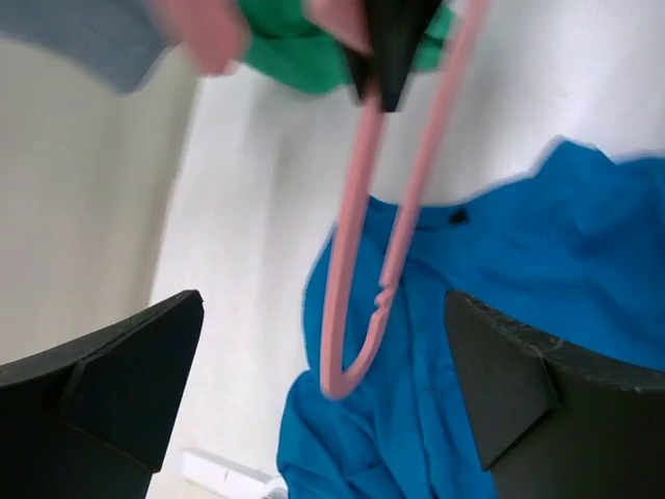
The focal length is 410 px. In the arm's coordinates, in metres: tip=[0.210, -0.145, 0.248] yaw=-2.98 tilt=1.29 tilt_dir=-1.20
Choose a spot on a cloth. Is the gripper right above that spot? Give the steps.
Cloth: at (559, 248)
Going straight down, the gripper lands at: (499, 350)
Error right in the image ~ 0.059 m
Error up in the image ~ 0.075 m
Image right, in the arm's axes = (cos(yaw), sin(yaw)) = (cos(-2.98), sin(-2.98)) = (-0.987, -0.161)
Image up, in the arm's axes = (-sin(yaw), cos(yaw)) = (0.161, -0.987)
Move = error right * image right + error up * image up = 0.059 * (-0.987, -0.161) + 0.075 * (0.161, -0.987) = (-0.046, -0.084) m
Target = tip + move = (0.210, -0.145) + (-0.046, -0.084) = (0.164, -0.229) m
Distance to move = sqrt((-0.046)**2 + (-0.084)**2) = 0.096 m
Lined up (within 0.02 m)? 0.096 >= 0.02, so no
